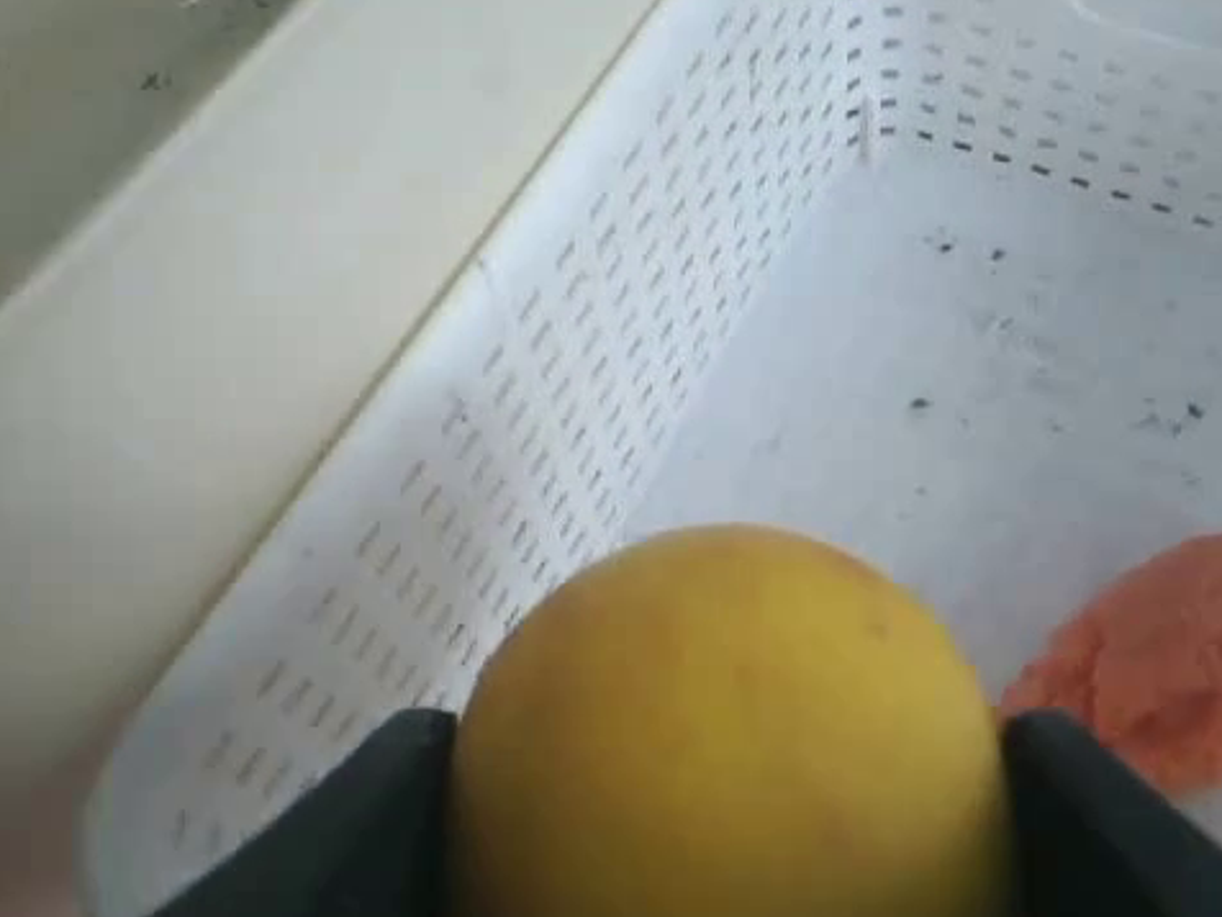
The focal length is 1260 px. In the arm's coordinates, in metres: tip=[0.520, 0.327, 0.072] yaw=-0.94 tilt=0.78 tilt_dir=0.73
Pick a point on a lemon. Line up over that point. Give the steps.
Lemon: at (730, 735)
Going straight down, the gripper lands at: (717, 786)
Offset right in the image ≈ 0.003 m
Offset up in the image ≈ -0.001 m
Image right, in the arm's axes = (cos(yaw), sin(yaw)) = (cos(-0.94), sin(-0.94)) = (0.590, -0.808)
Image up, in the arm's axes = (-sin(yaw), cos(yaw)) = (0.808, 0.590)
Move = offset right × image right + offset up × image up = 0.003 × (0.590, -0.808) + (-0.001) × (0.808, 0.590) = (0.001, -0.003) m
Goal = tip + move = (0.520, 0.327) + (0.001, -0.003) = (0.521, 0.324) m
Length of the move = √(0.001² + (-0.003)²) = 0.003 m
Lined up already (within 0.02 m)? 0.003 < 0.02, so yes
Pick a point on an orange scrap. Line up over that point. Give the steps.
Orange scrap: at (1179, 658)
Going straight down, the gripper lands at: (717, 786)
Offset right in the image ≈ 0.064 m
Offset up in the image ≈ 0.030 m
Image right, in the arm's axes = (cos(yaw), sin(yaw)) = (cos(-0.94), sin(-0.94)) = (0.590, -0.808)
Image up, in the arm's axes = (-sin(yaw), cos(yaw)) = (0.808, 0.590)
Move = offset right × image right + offset up × image up = 0.064 × (0.590, -0.808) + 0.030 × (0.808, 0.590) = (0.062, -0.034) m
Goal = tip + move = (0.520, 0.327) + (0.062, -0.034) = (0.582, 0.293) m
Length of the move = √(0.062² + (-0.034)²) = 0.071 m
Lined up already (within 0.02 m)? 0.071 ≥ 0.02, so no
